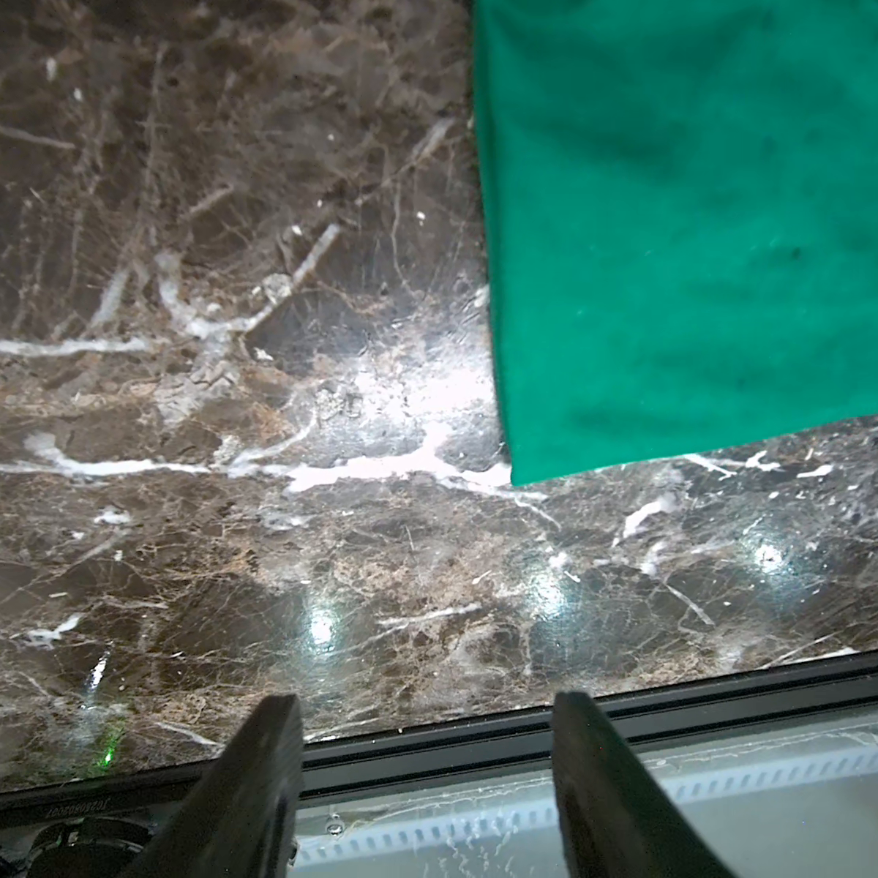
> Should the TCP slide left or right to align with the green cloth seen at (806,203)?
Right.
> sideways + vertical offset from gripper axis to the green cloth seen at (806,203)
11.4 centimeters right; 8.1 centimeters up.
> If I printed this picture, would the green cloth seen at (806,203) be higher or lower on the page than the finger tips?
Higher.
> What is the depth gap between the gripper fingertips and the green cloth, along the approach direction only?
9.7 centimeters.
